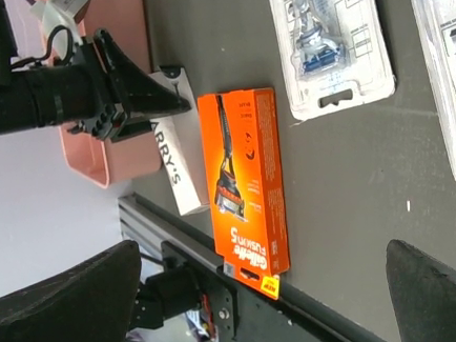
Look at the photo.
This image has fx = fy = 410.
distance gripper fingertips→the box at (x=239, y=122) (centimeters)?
25.2 cm.
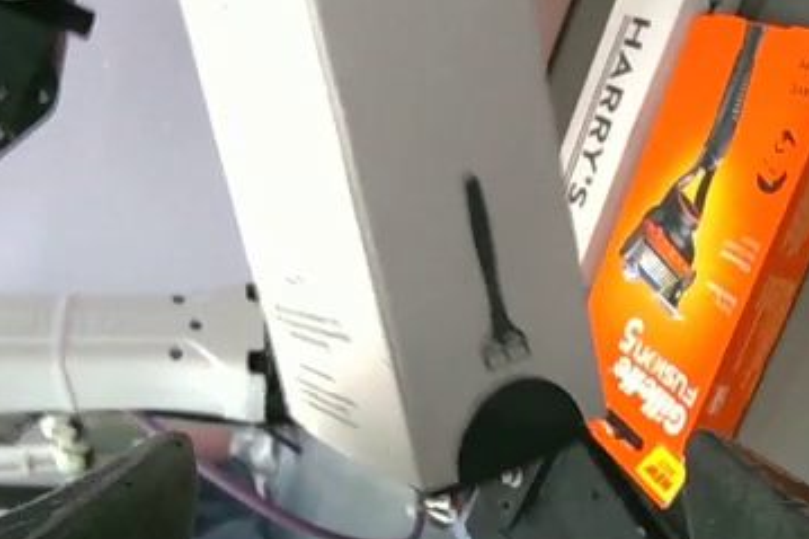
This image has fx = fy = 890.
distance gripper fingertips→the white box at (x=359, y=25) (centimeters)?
7.0 cm.
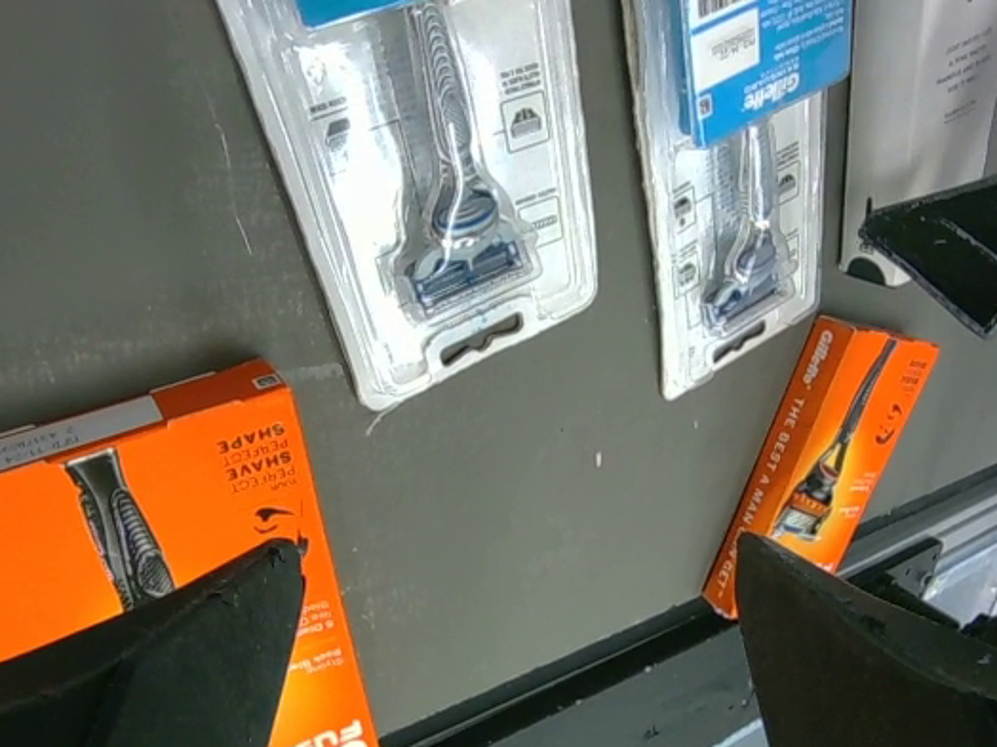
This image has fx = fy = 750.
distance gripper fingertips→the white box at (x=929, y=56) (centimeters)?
28.0 cm.
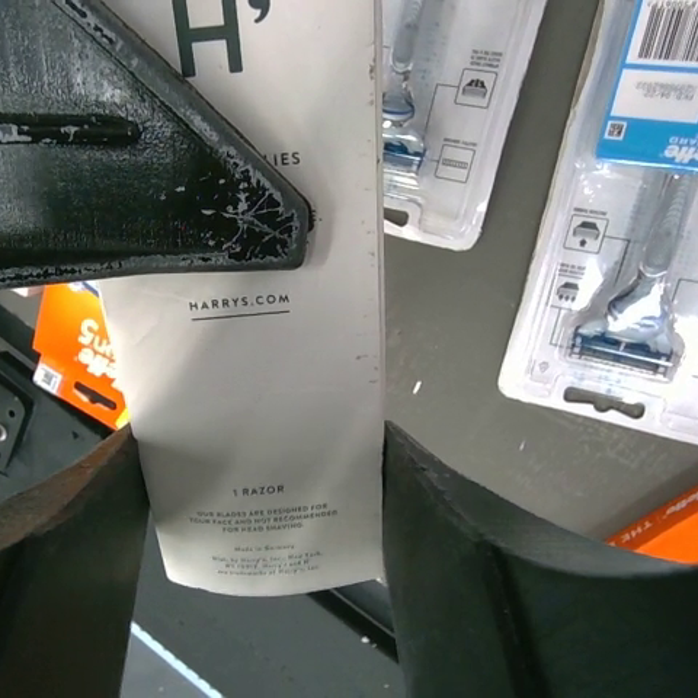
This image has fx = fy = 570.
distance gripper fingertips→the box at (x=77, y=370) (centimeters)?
25.8 cm.
